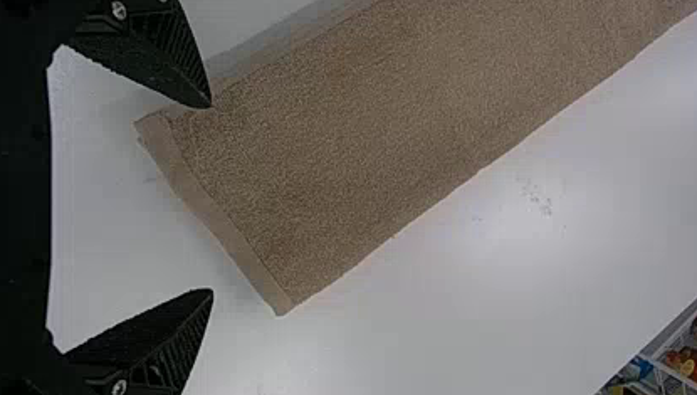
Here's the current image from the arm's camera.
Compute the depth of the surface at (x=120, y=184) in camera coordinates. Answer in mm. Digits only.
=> 225
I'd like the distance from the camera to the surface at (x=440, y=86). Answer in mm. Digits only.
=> 266
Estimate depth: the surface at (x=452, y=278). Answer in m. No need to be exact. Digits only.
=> 0.33
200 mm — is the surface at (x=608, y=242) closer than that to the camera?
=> No.
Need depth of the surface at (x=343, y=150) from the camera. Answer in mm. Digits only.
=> 249
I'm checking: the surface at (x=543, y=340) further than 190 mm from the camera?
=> Yes.
